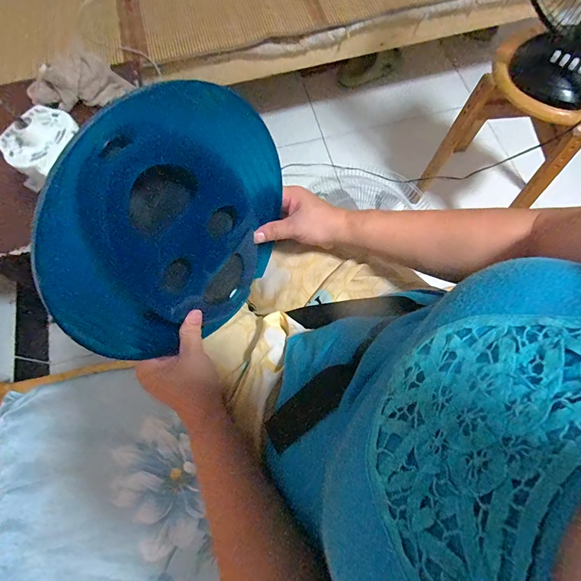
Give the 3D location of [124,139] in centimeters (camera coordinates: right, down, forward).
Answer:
(-11.9, -10.9, 24.2)

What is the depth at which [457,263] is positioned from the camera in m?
0.353

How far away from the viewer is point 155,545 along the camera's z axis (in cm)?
49.4

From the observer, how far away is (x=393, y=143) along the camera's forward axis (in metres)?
1.208

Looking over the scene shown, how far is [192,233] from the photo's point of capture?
13.06 inches

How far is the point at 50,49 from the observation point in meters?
0.871

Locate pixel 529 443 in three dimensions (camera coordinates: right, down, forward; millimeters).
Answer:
(115, 74, 162)

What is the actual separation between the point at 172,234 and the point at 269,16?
86.6 cm

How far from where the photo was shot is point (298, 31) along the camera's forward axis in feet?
2.804

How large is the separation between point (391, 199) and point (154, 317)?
0.940 metres

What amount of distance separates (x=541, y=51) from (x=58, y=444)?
1.113 metres

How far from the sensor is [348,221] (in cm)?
38.4

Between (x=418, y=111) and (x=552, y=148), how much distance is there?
58.5cm

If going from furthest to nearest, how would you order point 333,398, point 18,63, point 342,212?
1. point 18,63
2. point 342,212
3. point 333,398

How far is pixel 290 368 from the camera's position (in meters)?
0.361

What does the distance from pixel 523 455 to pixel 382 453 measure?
0.067 m

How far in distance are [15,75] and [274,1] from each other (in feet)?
2.256

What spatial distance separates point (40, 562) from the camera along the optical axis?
1.599ft

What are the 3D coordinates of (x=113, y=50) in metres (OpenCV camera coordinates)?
(-0.455, -0.615, 0.859)

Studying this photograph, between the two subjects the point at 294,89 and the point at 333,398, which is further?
the point at 294,89

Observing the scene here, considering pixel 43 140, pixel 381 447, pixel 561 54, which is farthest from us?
pixel 561 54

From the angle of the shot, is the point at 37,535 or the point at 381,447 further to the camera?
the point at 37,535

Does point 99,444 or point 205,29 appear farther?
point 205,29
